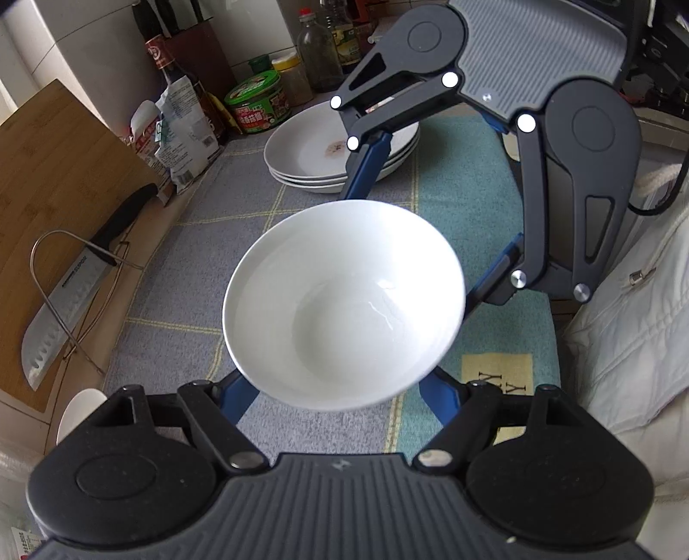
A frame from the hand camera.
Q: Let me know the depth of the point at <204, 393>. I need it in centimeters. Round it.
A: 9 centimeters
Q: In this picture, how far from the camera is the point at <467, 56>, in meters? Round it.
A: 0.10 meters
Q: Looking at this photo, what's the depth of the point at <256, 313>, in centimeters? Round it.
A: 16 centimeters
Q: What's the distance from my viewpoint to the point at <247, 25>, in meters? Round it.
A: 0.43 meters
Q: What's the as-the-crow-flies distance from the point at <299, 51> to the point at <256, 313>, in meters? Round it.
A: 0.54 meters
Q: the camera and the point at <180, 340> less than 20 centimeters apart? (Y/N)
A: N
